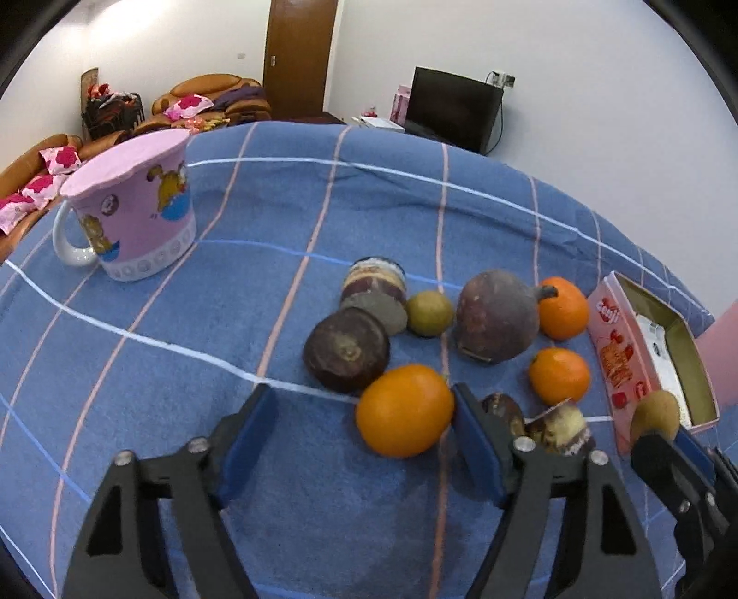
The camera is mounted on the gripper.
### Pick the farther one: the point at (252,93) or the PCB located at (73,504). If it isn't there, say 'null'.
null

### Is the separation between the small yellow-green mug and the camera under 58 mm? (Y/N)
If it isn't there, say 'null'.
null

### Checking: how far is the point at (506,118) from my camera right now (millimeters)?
1080

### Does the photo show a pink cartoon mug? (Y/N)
Y

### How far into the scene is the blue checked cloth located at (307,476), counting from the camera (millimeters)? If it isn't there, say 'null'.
99

